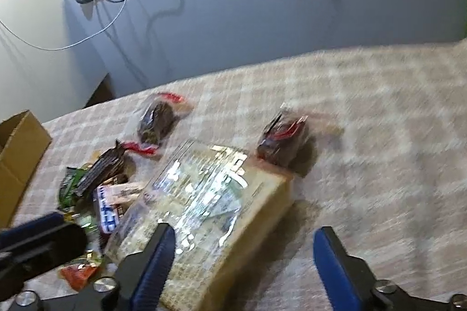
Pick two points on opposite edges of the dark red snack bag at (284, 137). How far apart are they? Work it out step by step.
Physical size ≈ 3.1 cm
Edges: (264, 128), (302, 145)
Size in the image = √((302 − 264)² + (145 − 128)²) = 42 px
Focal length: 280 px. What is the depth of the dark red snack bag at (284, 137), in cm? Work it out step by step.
Distance = focal length × physical size ÷ size in the image = 280 × 3.1 ÷ 42 = 20.7 cm
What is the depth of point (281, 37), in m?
0.703
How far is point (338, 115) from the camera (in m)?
0.238
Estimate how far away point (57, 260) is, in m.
0.111
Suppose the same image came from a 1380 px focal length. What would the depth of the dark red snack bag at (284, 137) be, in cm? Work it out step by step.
Distance = focal length × physical size ÷ size in the image = 1380 × 3.1 ÷ 42 = 101.9 cm
